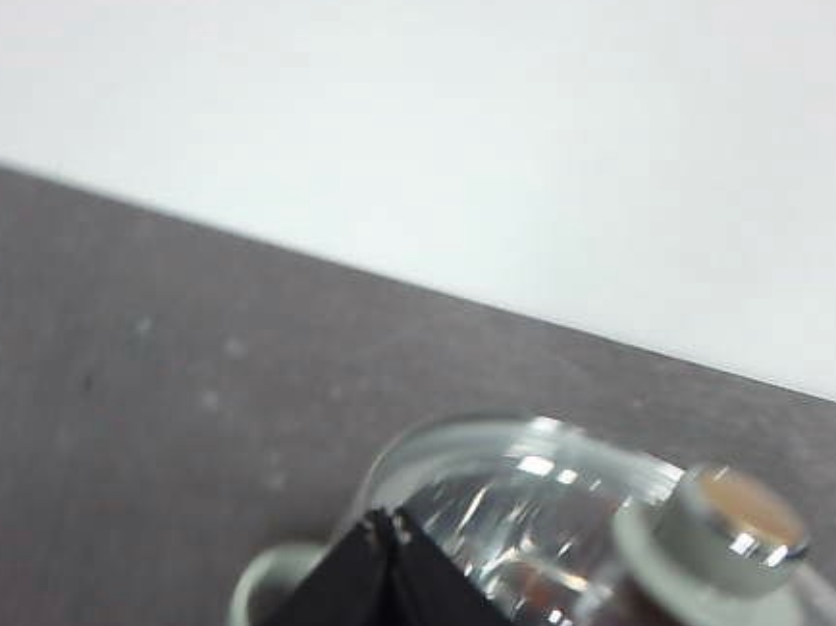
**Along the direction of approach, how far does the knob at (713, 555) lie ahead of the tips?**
Estimated 5 in.

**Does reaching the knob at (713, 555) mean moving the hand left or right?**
Right, as far as I can tell.

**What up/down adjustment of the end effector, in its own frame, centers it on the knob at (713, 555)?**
Shift 3 in down.

